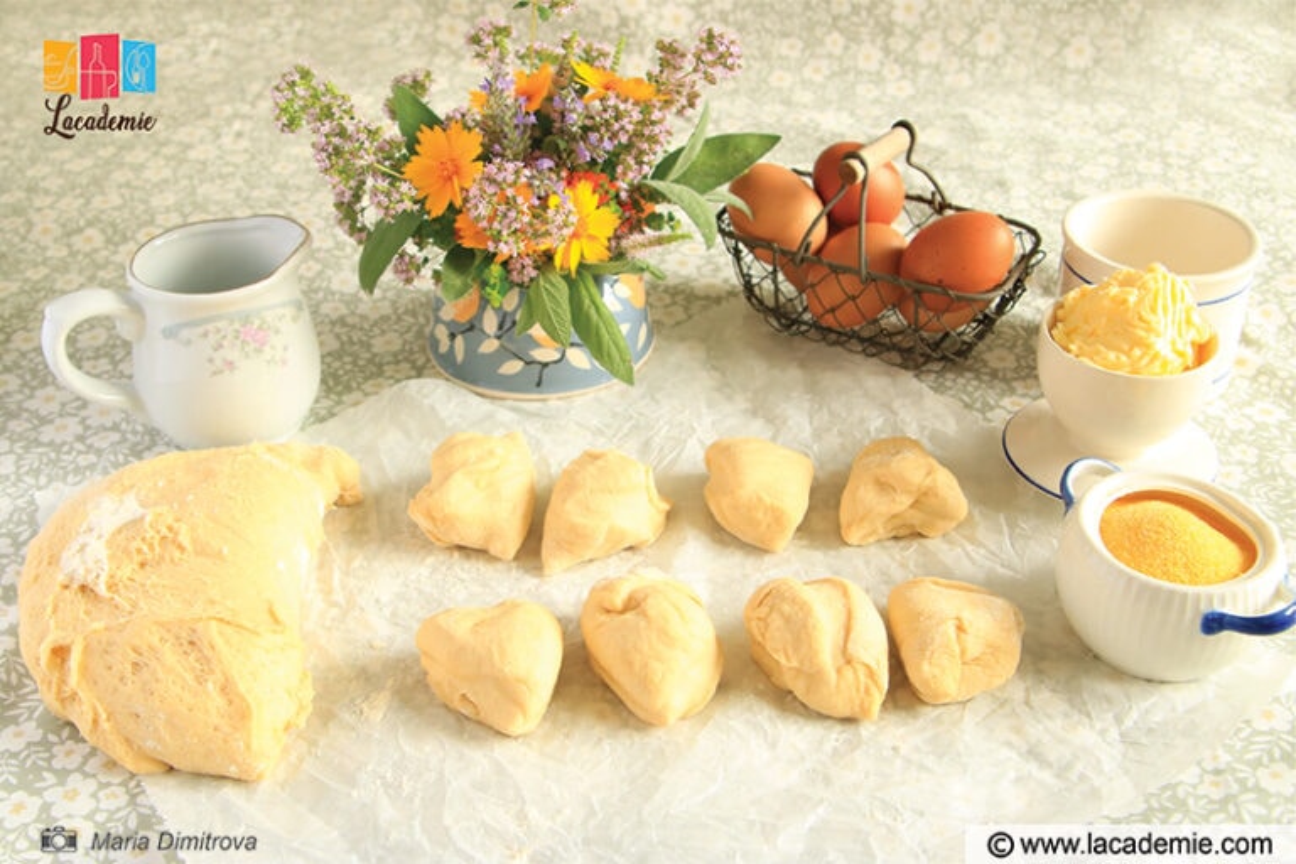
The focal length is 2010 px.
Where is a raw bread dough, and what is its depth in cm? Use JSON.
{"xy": [184, 606], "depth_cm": 74.2}
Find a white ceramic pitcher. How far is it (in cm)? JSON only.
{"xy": [203, 334], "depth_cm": 83.7}
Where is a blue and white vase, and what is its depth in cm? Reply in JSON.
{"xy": [530, 353], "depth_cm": 89.5}
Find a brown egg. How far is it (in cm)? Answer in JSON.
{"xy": [955, 267], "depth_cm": 86.6}
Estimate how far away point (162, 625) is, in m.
0.736
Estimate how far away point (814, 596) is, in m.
0.763
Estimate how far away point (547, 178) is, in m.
0.824
